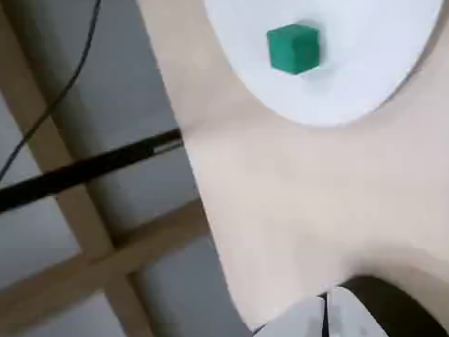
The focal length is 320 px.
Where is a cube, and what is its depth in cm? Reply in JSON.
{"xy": [293, 49], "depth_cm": 15.1}
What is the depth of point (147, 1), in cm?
26.7
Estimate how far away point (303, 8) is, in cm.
15.9
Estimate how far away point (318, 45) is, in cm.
15.9
